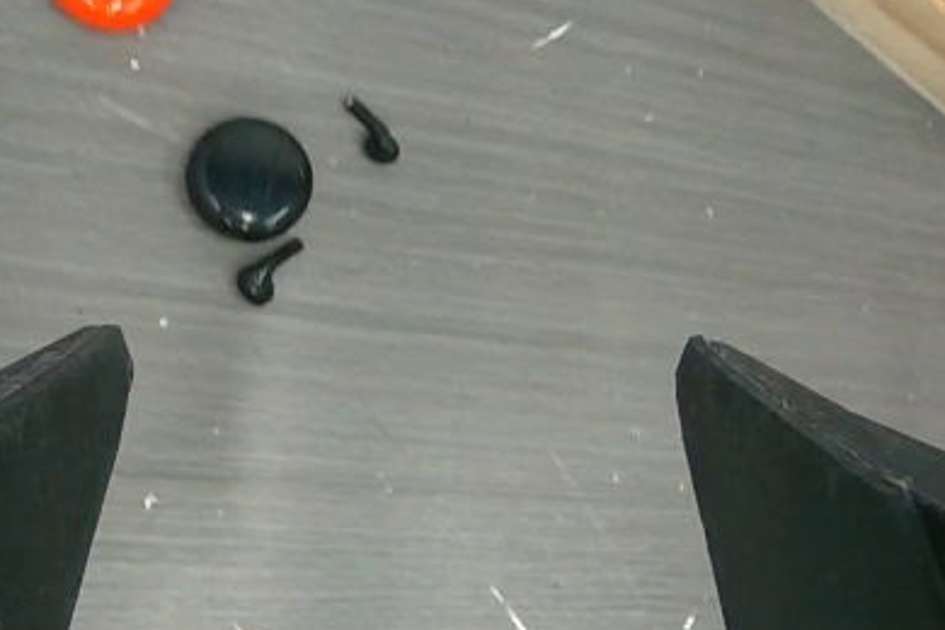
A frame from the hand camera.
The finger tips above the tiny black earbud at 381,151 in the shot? No.
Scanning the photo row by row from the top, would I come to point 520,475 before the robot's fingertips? No.
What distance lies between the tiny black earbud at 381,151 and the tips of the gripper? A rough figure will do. 25 centimeters.
